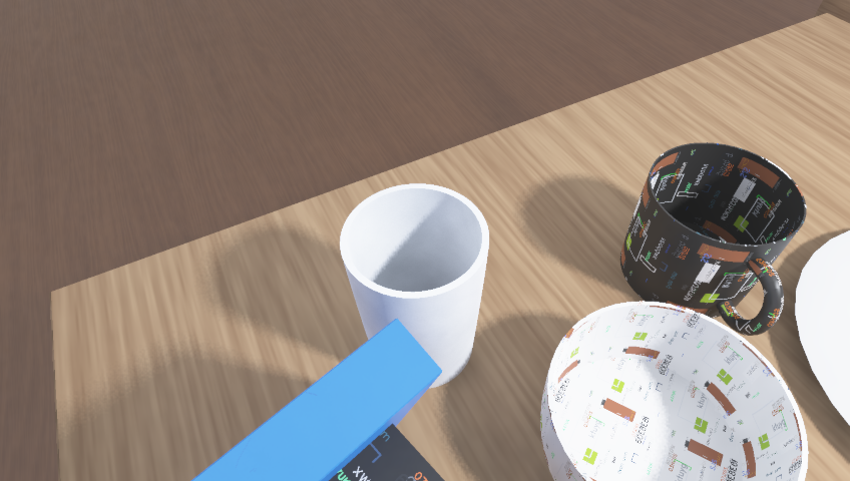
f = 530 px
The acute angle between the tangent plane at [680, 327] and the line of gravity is 1 degree.
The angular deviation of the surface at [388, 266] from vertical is 3 degrees.
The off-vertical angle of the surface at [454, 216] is 2 degrees.
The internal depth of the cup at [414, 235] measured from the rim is 10.6cm.
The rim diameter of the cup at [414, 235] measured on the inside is 7.2cm.
